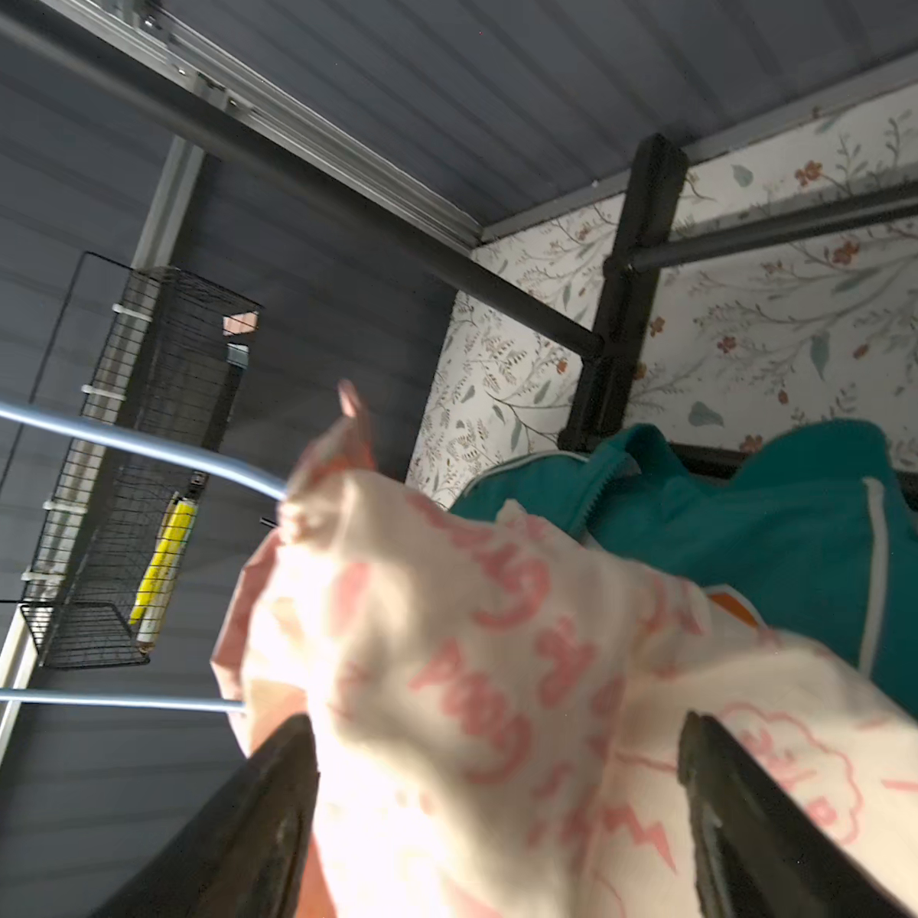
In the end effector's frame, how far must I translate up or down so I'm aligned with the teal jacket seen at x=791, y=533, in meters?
0.029 m down
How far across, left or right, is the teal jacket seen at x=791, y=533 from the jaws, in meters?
0.111 m right
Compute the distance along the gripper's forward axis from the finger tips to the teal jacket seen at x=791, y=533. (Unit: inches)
around 4.2 in
